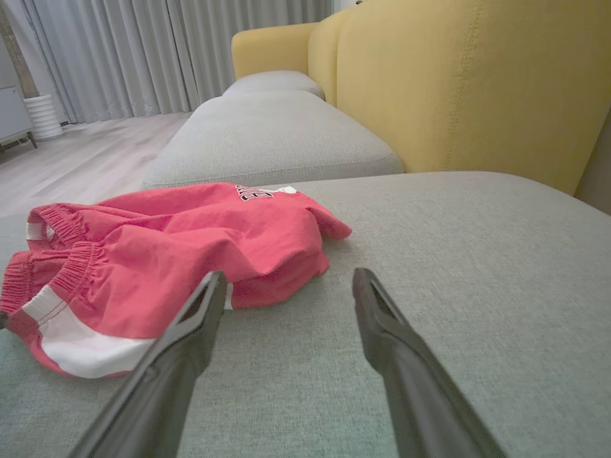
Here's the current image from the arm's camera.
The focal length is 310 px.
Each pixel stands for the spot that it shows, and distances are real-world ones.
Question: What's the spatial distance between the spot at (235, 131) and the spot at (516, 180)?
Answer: 0.595 meters

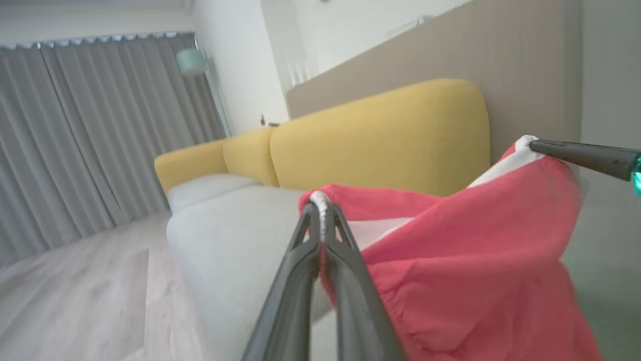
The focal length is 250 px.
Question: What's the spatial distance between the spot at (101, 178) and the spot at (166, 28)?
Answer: 1.924 meters

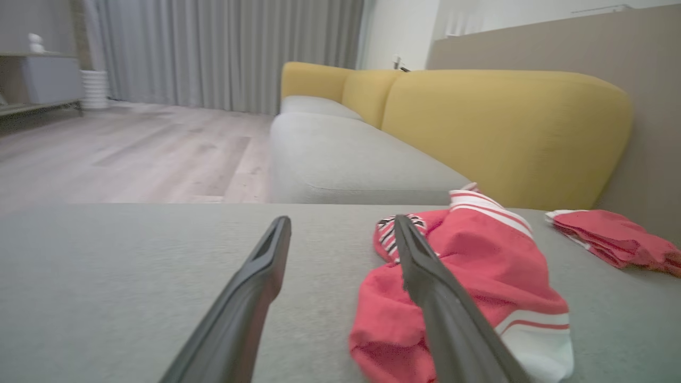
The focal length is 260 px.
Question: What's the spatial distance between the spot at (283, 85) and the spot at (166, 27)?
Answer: 1.571 meters

